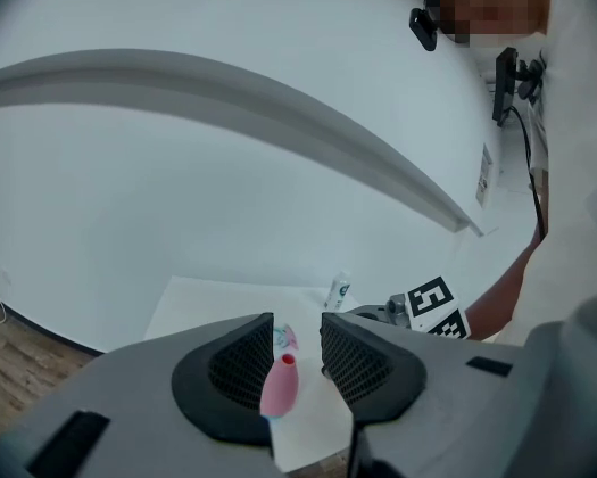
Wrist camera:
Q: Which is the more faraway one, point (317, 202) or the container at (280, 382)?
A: point (317, 202)
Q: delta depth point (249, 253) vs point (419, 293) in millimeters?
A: 507 mm
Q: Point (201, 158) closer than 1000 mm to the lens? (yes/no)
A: yes
